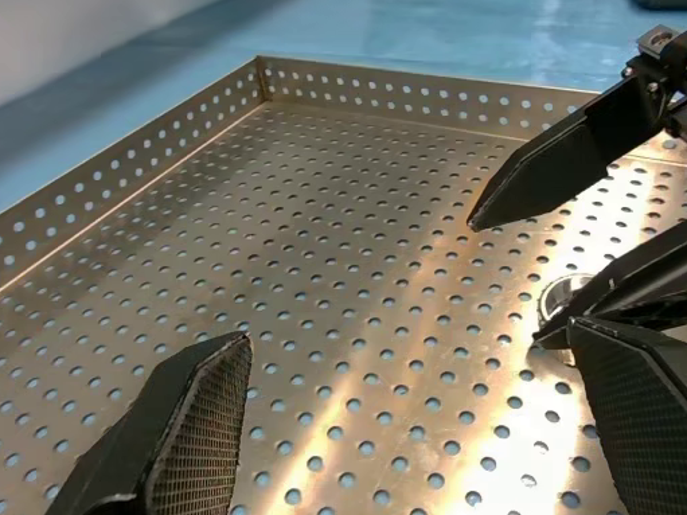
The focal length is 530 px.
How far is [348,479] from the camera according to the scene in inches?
7.84

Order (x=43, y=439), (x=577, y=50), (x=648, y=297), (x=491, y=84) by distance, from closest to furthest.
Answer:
(x=648, y=297) < (x=43, y=439) < (x=491, y=84) < (x=577, y=50)

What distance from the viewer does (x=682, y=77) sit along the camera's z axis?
16.7 cm

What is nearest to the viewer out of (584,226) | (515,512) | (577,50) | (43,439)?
(515,512)

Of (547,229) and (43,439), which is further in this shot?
(547,229)

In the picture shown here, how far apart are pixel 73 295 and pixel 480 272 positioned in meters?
0.23

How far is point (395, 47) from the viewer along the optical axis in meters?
0.52

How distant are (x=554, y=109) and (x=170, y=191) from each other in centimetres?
26.6

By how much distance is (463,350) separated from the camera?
0.24m

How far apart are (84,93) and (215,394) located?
0.53 metres

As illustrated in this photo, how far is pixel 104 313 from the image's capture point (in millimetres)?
288

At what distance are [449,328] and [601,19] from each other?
433 mm

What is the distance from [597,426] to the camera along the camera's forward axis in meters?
0.09

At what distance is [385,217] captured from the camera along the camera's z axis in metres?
0.32

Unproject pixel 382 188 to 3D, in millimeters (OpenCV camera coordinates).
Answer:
(25, -43, 339)

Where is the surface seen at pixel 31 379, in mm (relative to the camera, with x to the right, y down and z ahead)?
(-152, 60, 260)

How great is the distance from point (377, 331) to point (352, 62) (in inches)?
13.30

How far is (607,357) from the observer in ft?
0.29

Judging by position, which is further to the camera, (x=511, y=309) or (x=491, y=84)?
(x=491, y=84)

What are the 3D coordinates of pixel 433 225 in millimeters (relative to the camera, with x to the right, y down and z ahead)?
(52, -18, 305)

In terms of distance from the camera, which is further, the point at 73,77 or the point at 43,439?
the point at 73,77

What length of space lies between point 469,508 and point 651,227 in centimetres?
18.7

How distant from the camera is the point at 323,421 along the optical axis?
21.9cm
